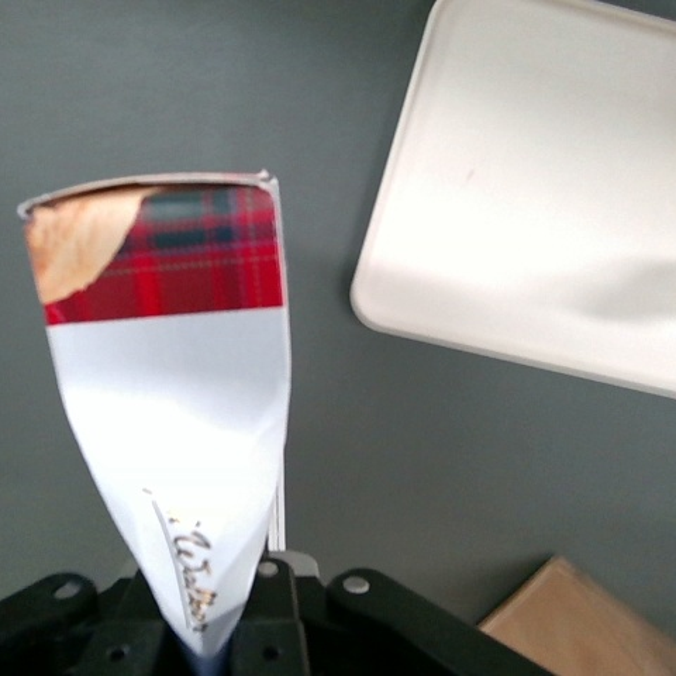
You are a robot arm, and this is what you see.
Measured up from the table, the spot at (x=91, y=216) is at 36.9 centimetres.
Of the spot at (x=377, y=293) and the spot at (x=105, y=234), the spot at (x=377, y=293) is lower.
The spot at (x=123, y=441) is 37.5 centimetres above the table.
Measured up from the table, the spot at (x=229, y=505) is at 37.6 centimetres.
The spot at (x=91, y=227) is 36.9 centimetres above the table.
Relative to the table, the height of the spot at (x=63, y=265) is 37.0 centimetres.
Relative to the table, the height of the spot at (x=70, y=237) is 36.9 centimetres.
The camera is 45.3 centimetres above the table.
